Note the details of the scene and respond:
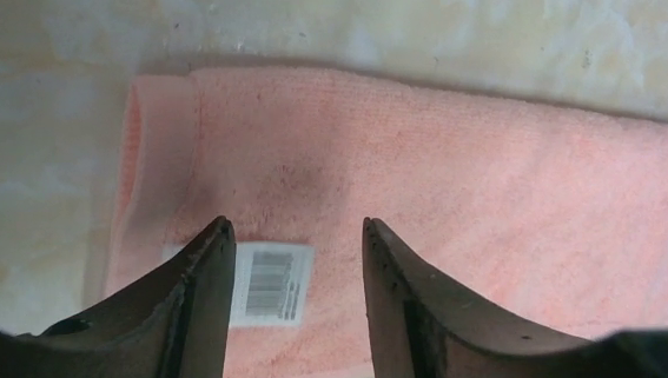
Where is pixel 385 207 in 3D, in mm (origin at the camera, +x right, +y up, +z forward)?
(18, -7, 183)

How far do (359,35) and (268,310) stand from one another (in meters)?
0.10

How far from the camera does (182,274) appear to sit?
0.320ft

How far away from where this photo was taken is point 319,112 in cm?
15.2

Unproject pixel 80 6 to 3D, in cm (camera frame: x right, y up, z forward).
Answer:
(-6.1, 4.4, 11.6)

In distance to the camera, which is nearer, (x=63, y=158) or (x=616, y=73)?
(x=63, y=158)

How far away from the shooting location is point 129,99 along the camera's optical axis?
130 mm

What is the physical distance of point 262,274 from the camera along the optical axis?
0.548ft

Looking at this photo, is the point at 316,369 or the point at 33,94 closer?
the point at 33,94

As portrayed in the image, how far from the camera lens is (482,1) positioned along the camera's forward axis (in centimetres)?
17.6

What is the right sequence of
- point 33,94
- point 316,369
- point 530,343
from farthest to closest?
point 316,369
point 33,94
point 530,343

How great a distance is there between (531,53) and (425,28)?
0.05 meters

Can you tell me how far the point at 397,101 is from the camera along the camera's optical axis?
0.17 m

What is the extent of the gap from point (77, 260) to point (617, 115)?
23.4cm

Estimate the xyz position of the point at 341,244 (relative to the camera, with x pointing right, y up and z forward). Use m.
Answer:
(0.002, -0.019, 0.180)

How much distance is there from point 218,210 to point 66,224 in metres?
0.04

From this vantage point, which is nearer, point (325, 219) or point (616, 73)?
point (325, 219)

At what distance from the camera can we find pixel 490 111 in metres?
0.19

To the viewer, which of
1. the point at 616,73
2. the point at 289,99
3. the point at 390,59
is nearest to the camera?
the point at 289,99

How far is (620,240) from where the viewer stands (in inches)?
11.34

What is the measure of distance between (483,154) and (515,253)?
2.43 inches

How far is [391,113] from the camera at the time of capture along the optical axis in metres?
0.17

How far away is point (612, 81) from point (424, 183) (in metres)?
0.11
